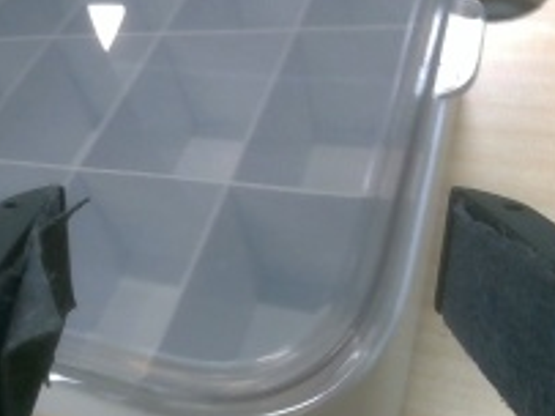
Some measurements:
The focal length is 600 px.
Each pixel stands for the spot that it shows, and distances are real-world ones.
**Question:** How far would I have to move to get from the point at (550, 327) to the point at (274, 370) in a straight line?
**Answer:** About 6.5 centimetres.

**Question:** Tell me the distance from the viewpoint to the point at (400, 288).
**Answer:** About 13.7 centimetres.

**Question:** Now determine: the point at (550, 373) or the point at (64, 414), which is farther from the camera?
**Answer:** The point at (64, 414).

